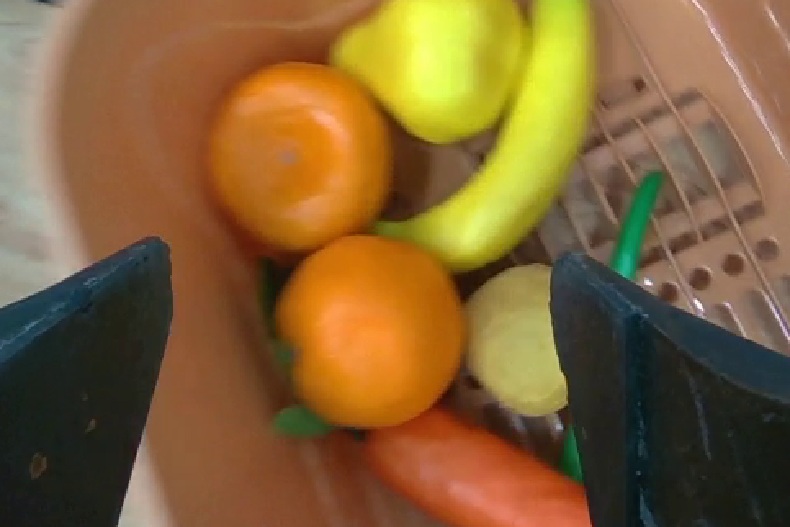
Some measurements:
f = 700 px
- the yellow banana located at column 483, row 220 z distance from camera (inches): 11.4
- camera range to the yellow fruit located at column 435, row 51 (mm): 283
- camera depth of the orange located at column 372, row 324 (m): 0.260
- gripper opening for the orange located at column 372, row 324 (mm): 67
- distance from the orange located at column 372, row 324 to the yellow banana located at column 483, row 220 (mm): 66
